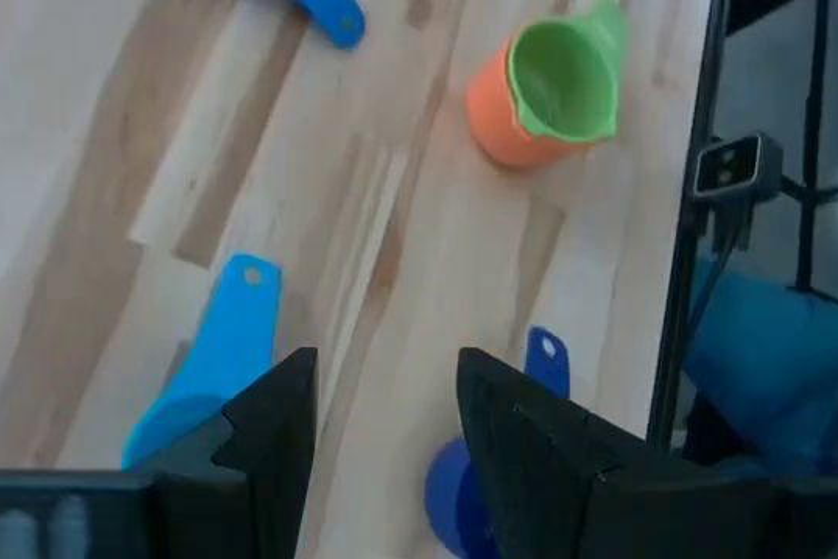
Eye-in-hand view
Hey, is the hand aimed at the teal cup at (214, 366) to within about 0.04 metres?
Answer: no
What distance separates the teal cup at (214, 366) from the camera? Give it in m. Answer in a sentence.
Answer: From the lens, the teal cup at (214, 366) is about 0.235 metres away.
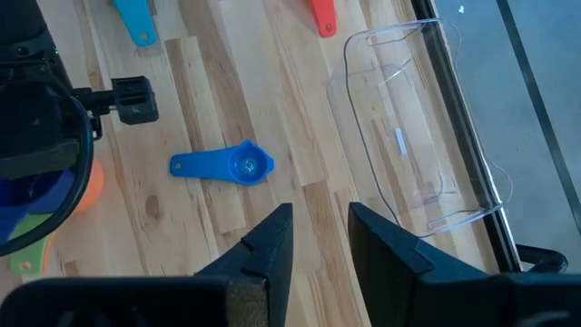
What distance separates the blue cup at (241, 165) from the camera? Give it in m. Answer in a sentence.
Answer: From the lens, the blue cup at (241, 165) is about 0.397 metres away.
